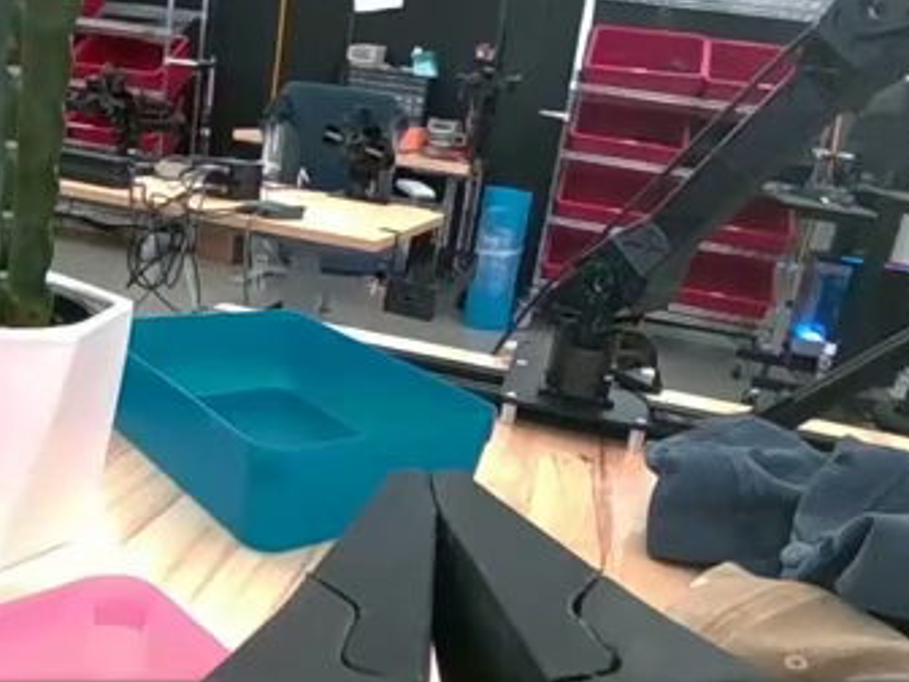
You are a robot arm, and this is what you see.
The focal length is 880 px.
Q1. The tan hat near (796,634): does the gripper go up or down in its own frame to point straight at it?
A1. down

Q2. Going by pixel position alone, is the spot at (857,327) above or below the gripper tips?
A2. above

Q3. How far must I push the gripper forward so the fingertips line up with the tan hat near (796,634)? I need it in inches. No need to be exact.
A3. about 9 in

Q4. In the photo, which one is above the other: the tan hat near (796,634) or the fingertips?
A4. the fingertips

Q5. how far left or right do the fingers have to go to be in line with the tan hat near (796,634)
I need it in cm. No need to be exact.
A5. right 20 cm

